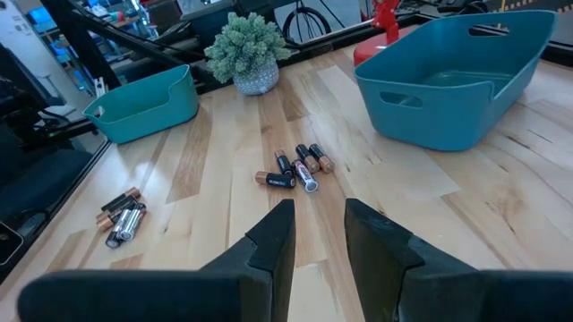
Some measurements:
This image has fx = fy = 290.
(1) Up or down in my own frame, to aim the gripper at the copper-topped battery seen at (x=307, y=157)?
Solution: down
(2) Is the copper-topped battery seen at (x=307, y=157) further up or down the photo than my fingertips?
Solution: up
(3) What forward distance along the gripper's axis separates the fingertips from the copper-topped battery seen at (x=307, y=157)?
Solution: 22.8 cm
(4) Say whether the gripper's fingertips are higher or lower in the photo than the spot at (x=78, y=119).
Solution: lower
